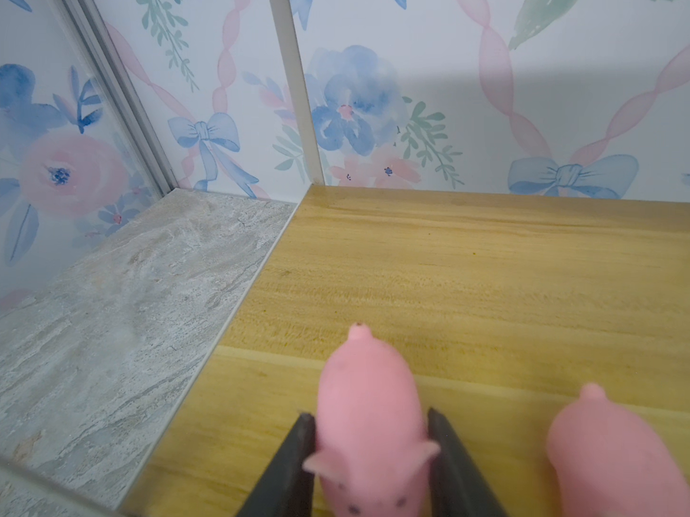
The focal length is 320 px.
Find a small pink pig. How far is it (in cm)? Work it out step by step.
Location: (374, 453)
Edge pixels: (316, 421), (438, 445)
Apparent size = sqrt((438 - 316)^2 + (445 - 421)^2) = 124 px
Physical size ≈ 3.2 cm
Depth = focal length * physical size / apparent size = 320 * 3.2 / 124 = 8.3 cm
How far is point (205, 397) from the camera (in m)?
0.130
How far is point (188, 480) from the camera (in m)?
0.109
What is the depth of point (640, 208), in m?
0.202
